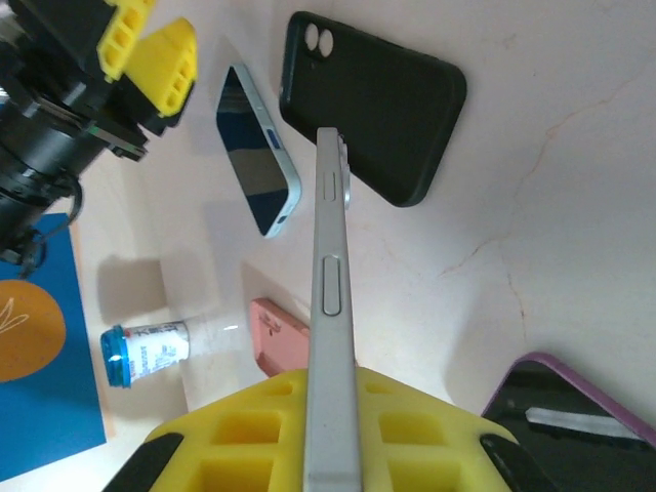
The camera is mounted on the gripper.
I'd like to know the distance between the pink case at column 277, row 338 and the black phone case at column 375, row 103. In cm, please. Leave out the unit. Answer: 23.0
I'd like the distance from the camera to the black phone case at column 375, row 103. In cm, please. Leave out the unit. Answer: 22.4
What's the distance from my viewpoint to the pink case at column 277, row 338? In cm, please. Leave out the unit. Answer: 36.8
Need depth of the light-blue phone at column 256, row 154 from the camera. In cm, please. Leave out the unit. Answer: 33.7
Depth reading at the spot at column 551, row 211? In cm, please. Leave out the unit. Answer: 15.8
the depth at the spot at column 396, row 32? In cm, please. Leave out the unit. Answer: 21.0
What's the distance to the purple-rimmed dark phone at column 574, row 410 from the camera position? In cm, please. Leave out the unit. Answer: 15.3
